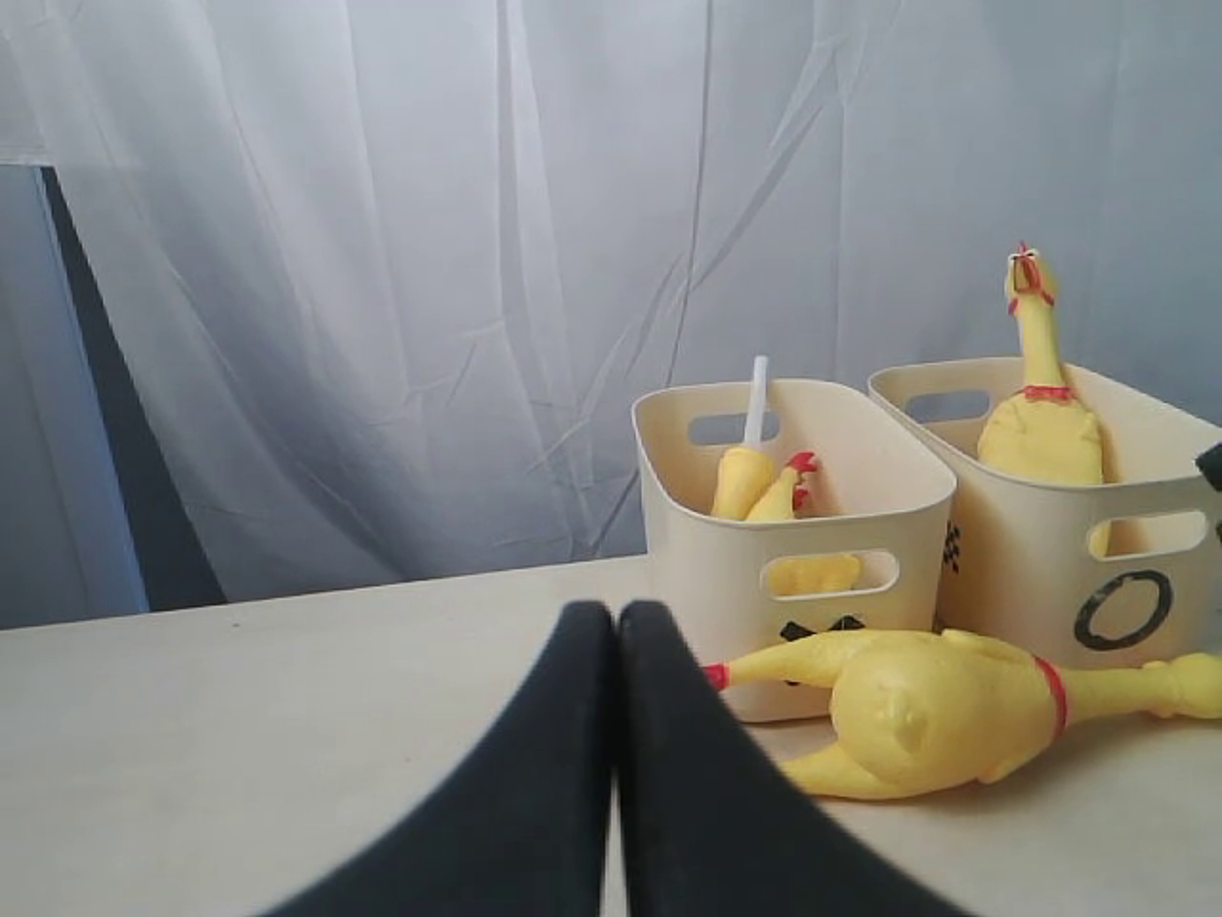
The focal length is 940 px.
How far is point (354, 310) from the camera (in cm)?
85.4
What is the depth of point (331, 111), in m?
0.782
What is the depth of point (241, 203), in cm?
82.6
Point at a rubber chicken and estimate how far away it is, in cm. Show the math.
Location: (936, 711)
Edges: (963, 631), (963, 782)
Apparent span = 782 - 631 = 151 px
Actual span ≈ 7.9 cm
Depth = focal length · actual span / apparent span = 940 · 7.9 / 151 = 49.2 cm
